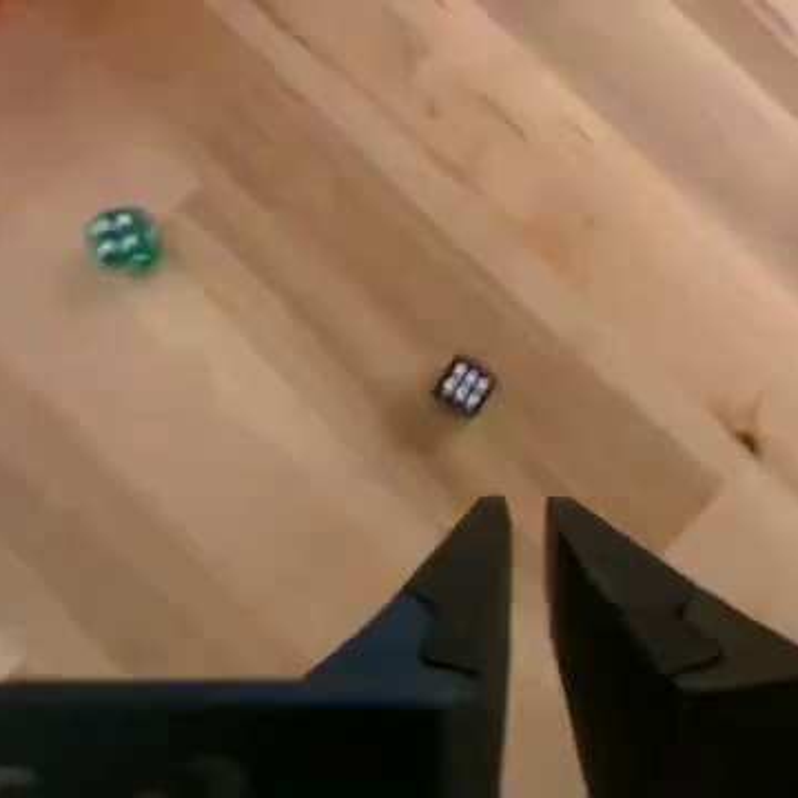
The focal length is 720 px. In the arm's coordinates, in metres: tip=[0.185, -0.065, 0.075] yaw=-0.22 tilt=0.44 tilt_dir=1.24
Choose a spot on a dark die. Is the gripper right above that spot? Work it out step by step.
Dark die: at (464, 386)
Where the gripper would land: (488, 490)
Offset right in the picture ≈ -0.007 m
Offset up in the picture ≈ 0.028 m
Picture right, in the arm's axes = (cos(yaw), sin(yaw)) = (cos(-0.22), sin(-0.22)) = (0.976, -0.218)
Picture up, in the arm's axes = (-sin(yaw), cos(yaw)) = (0.218, 0.976)
Move = offset right × picture right + offset up × picture up = -0.007 × (0.976, -0.218) + 0.028 × (0.218, 0.976) = (-0.001, 0.029) m
Target = tip + move = (0.185, -0.065) + (-0.001, 0.029) = (0.184, -0.036) m
Length of the move = √((-0.001)² + 0.029²) = 0.029 m
Lined up (within 0.02 m)? 0.029 ≥ 0.02, so no
